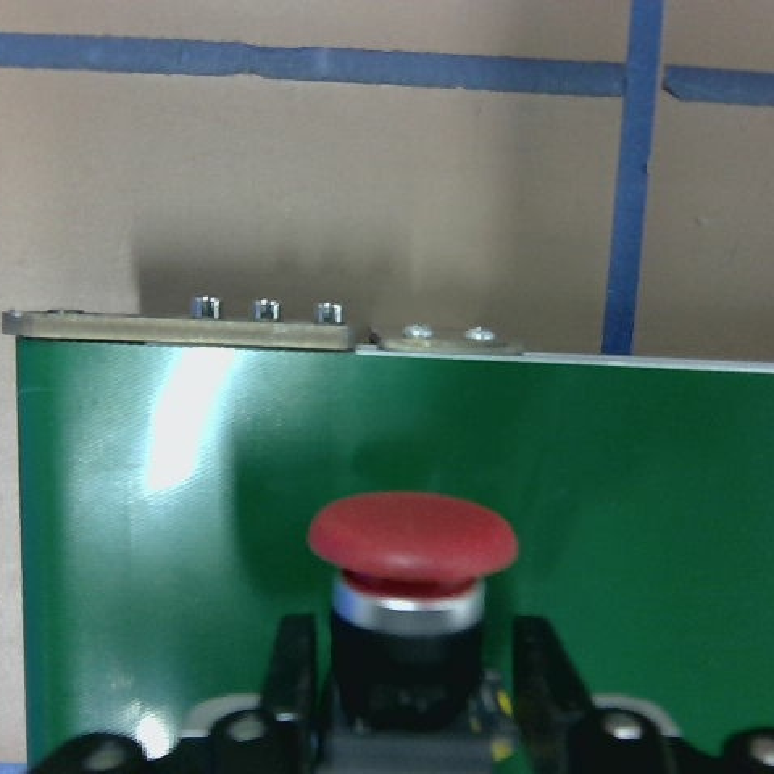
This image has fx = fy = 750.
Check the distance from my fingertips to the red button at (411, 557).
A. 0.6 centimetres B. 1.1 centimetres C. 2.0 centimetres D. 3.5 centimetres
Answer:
D
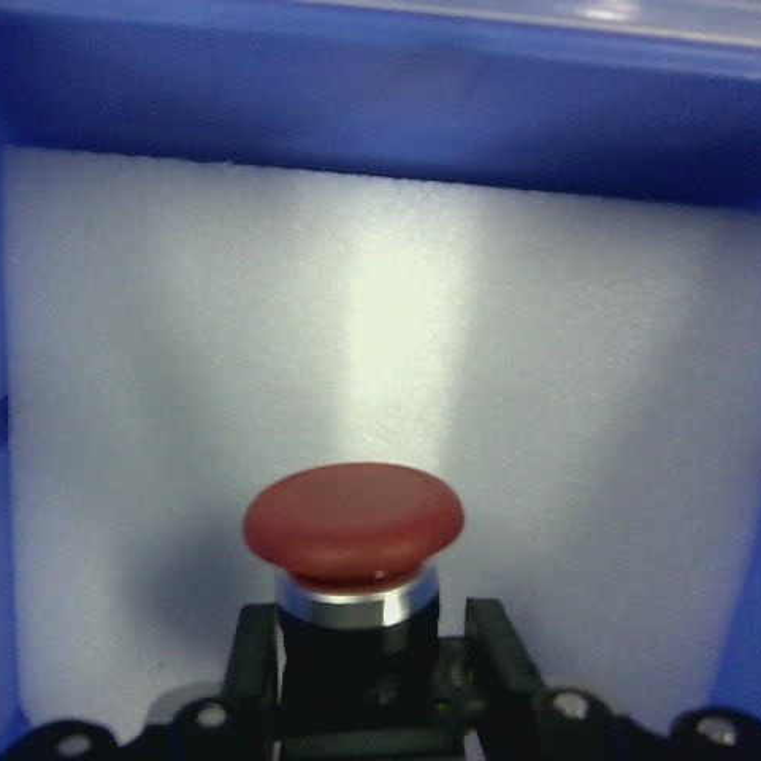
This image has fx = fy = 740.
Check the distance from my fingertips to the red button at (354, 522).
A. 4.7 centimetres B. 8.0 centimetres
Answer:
A
